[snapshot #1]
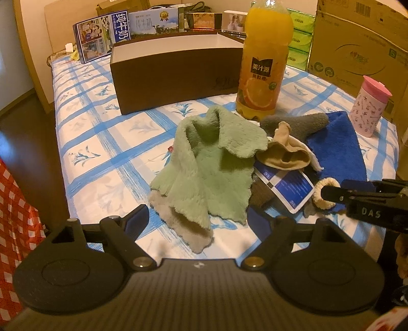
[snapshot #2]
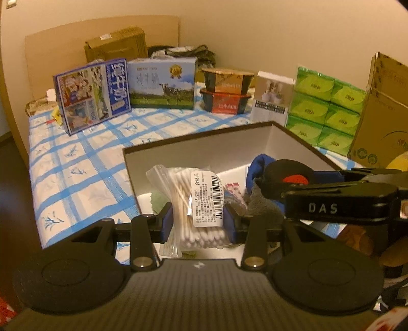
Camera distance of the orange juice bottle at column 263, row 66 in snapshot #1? I'd estimate 28.6 centimetres.
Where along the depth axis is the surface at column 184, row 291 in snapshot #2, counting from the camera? That's 4.5 centimetres.
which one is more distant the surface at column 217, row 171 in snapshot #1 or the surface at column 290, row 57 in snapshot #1 The surface at column 290, row 57 in snapshot #1.
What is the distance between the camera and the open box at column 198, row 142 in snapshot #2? Roughly 35.7 centimetres.
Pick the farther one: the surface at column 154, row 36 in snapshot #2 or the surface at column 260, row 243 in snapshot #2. The surface at column 154, row 36 in snapshot #2 is further.
